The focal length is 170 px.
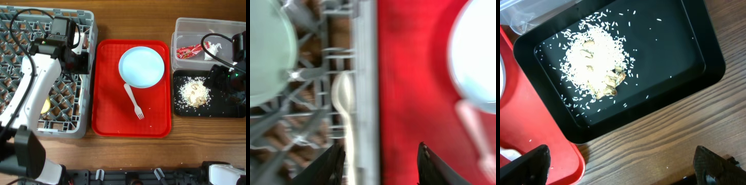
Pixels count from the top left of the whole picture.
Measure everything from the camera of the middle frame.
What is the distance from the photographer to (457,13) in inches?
8.95

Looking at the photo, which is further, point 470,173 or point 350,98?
point 470,173

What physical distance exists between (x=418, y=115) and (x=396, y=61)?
8.6cm

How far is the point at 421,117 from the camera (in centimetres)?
24.5

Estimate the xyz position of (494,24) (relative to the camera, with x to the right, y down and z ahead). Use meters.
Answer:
(0.176, -0.099, 0.231)

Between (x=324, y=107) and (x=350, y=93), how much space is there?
0.04 m

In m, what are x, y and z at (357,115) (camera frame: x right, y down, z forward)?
(-0.020, 0.030, 0.222)

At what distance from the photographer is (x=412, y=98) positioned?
0.783ft

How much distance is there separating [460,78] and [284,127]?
25.0 cm

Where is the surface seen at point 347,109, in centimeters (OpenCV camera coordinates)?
(-3.3, 2.2, 22.1)

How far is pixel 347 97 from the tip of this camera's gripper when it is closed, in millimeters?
134

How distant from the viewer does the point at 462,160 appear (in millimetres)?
264

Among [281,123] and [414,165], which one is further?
[414,165]

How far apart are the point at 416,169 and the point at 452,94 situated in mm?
130

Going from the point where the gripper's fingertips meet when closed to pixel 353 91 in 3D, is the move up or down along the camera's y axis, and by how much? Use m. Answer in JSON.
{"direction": "up", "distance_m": 0.036}

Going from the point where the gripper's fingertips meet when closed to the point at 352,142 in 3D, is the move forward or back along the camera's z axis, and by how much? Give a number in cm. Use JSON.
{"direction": "forward", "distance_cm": 13.1}

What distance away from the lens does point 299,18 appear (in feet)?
0.65

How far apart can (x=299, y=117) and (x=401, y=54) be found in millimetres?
155

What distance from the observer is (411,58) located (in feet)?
0.76

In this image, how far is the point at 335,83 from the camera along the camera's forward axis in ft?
0.72

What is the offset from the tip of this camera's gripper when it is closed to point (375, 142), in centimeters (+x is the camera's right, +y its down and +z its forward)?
(0.0, 3.9, 14.7)

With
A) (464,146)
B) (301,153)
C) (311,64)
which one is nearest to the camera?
(311,64)

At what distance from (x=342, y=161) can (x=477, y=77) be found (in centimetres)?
23.6

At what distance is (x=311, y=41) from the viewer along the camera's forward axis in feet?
0.68

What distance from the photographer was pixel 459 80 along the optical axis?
230mm

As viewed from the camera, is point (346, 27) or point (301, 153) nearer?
point (346, 27)

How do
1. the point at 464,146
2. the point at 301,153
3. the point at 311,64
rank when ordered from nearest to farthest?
1. the point at 311,64
2. the point at 301,153
3. the point at 464,146
